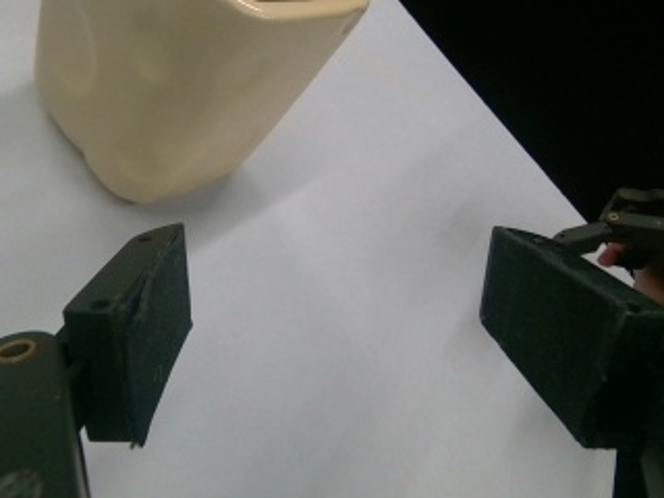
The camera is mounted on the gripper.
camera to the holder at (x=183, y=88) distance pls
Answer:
136 millimeters
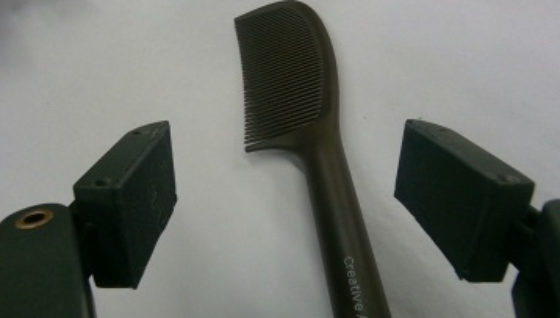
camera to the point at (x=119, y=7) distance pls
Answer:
258 millimeters
